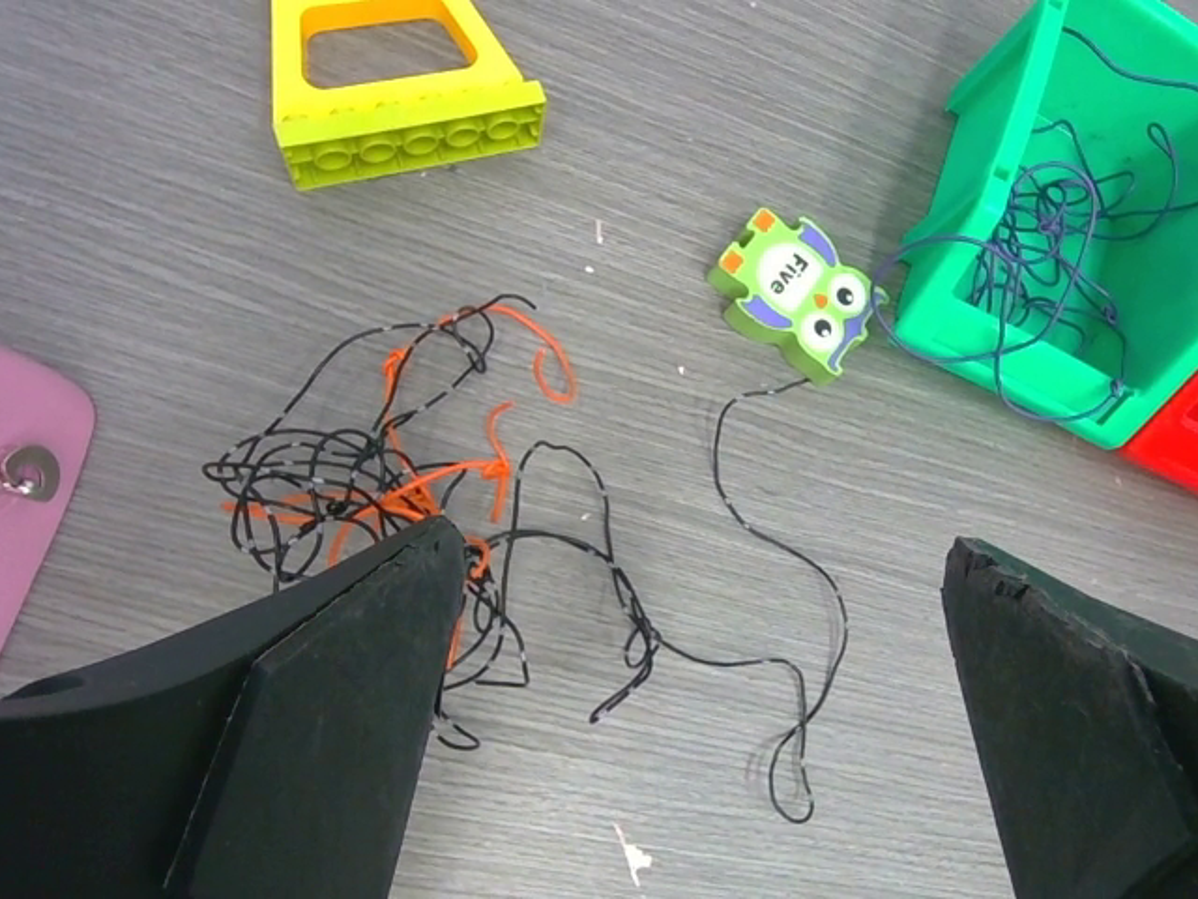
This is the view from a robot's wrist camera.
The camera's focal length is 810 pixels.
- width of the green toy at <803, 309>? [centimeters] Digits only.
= 6.7
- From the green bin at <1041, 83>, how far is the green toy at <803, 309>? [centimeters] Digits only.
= 12.9
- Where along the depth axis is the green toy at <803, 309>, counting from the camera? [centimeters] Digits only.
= 33.9
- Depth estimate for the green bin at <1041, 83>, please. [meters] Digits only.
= 0.321
